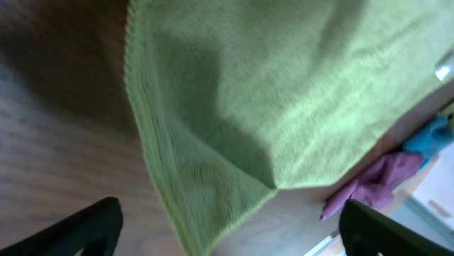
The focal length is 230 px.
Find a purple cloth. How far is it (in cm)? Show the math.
Position in the image: (369, 188)
Edge pixels: (360, 172), (385, 205)
Span in pixels = sqrt((385 - 360)**2 + (205 - 172)**2) = 41 px
True span ~ 7.0 cm
Distance = focal length * true span / span in pixels = 230 * 7.0 / 41 = 39.3 cm
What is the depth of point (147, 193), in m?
0.150
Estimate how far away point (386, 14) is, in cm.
15.0
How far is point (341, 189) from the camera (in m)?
0.426
